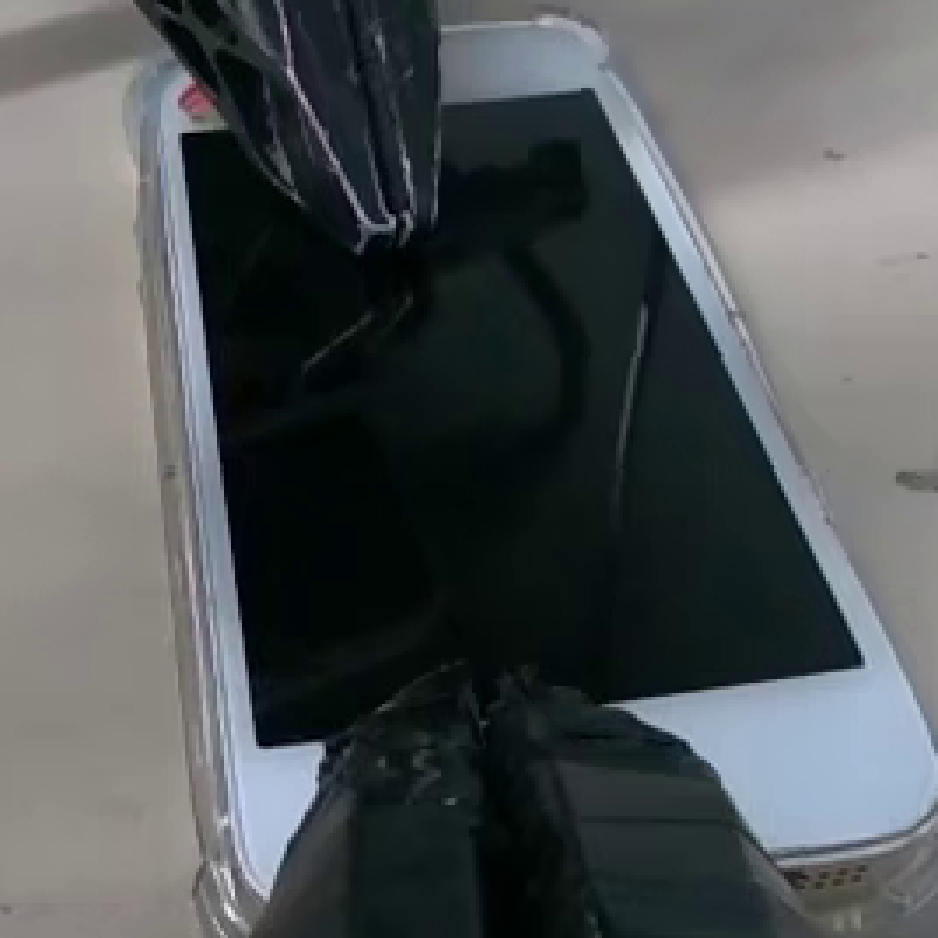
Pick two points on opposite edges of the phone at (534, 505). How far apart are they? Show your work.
Actual span ≈ 6.3 cm
Edges: (170, 537), (811, 482)
Span in pixels = √((811 - 170)² + (537 - 482)²) = 643 px
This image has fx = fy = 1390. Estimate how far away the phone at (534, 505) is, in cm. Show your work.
Distance from the camera = focal length × actual span / span in pixels = 1390 × 6.3 / 643 = 13.6 cm
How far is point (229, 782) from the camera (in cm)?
11.8
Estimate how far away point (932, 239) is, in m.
0.159
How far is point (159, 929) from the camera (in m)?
0.114
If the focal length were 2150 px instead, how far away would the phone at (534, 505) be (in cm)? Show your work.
Distance from the camera = focal length × actual span / span in pixels = 2150 × 6.3 / 643 = 21.1 cm
